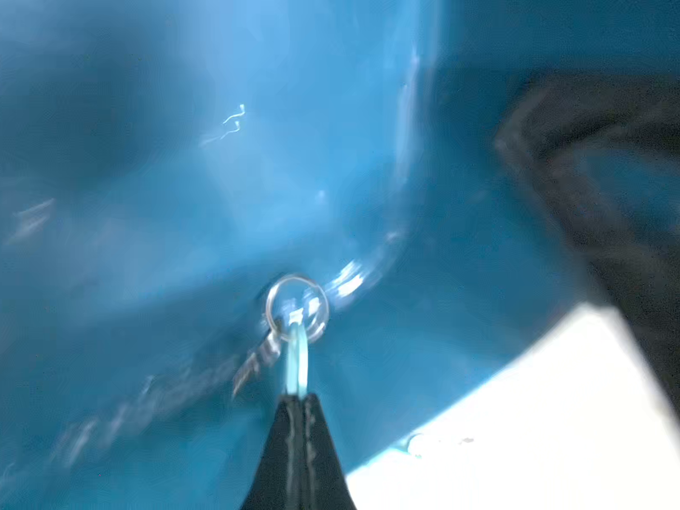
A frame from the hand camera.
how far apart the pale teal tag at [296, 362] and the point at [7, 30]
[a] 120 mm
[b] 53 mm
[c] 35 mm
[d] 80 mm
a
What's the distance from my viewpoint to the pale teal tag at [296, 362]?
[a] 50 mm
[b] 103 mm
b
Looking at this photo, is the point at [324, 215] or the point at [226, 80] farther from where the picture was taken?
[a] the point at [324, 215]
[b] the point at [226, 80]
a
